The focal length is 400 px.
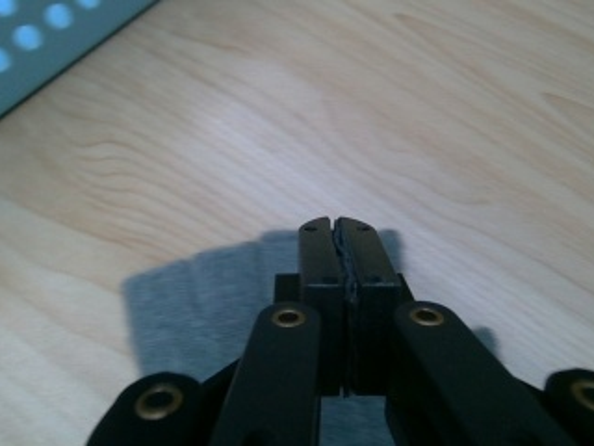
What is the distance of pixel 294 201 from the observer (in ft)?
0.504

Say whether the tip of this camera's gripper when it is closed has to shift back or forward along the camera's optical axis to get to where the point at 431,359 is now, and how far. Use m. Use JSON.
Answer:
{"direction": "back", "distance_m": 0.053}

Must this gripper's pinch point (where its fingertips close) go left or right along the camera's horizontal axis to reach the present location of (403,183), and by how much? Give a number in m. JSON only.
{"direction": "right", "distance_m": 0.032}

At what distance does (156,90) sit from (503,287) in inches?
6.33

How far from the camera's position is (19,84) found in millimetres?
167

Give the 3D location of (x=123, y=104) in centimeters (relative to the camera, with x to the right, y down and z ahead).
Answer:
(-7.5, -5.1, 17.5)

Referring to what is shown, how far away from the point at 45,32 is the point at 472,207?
183 millimetres

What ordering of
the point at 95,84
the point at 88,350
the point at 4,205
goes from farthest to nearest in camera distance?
the point at 95,84 > the point at 4,205 > the point at 88,350

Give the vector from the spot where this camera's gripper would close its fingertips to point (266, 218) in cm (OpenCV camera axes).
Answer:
(-2.1, -0.8, 3.9)

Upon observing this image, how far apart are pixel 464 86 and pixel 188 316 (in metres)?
0.148

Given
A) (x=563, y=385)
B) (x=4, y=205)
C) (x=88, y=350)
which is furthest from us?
(x=4, y=205)

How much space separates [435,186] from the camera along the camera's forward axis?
0.509 feet

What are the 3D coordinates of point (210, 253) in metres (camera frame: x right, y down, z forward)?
(-0.031, 0.011, 0.146)

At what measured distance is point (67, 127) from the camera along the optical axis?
170 mm

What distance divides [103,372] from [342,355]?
0.297ft

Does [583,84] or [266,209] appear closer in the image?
[266,209]

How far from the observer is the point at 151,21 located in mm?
195

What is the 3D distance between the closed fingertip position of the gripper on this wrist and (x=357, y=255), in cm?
2.8

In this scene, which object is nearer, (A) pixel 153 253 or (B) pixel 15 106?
(A) pixel 153 253

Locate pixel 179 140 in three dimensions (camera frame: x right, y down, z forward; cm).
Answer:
(-4.8, -3.4, 16.7)

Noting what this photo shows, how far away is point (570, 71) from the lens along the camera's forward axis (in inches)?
6.96

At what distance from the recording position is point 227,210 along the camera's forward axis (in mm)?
153

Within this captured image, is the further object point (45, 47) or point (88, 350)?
point (45, 47)

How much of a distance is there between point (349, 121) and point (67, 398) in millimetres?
142

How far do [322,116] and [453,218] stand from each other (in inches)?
2.66

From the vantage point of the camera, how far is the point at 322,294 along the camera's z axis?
0.077 metres

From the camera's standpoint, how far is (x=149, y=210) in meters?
0.154
